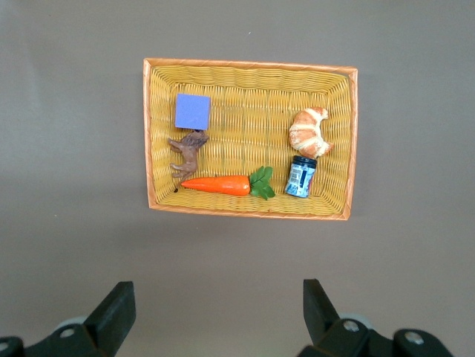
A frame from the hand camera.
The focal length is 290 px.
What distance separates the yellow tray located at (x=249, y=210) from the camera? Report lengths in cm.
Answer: 56.5
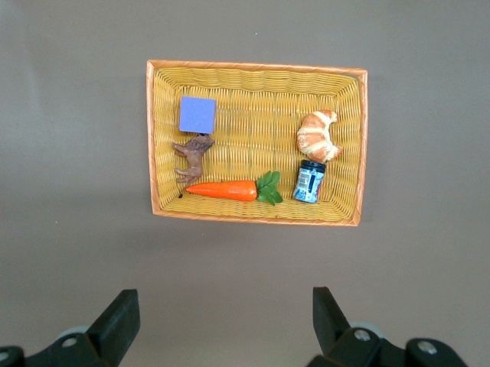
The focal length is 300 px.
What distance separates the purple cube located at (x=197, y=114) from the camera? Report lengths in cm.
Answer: 53.3
